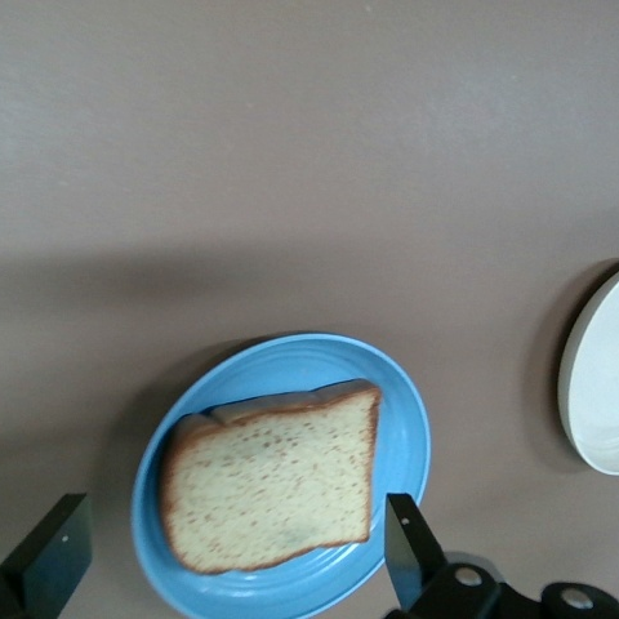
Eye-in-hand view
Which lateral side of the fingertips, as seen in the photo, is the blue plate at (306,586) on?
right
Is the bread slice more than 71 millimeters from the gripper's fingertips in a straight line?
Yes
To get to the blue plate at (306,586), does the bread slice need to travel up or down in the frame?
down
